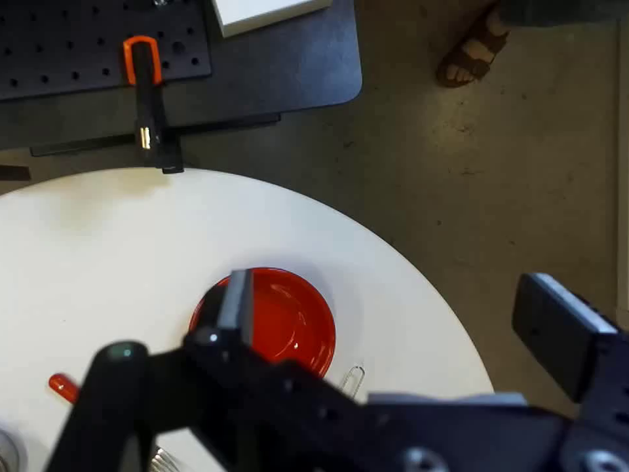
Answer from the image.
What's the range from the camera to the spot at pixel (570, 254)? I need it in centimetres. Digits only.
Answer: 149.8
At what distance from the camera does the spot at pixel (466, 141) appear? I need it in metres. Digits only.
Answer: 1.398
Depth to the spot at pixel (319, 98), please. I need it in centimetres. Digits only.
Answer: 44.3
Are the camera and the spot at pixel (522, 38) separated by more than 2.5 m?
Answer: No.
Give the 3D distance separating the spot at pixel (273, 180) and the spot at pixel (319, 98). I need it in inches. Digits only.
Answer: 35.0
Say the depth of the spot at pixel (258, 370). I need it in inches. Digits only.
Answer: 3.9
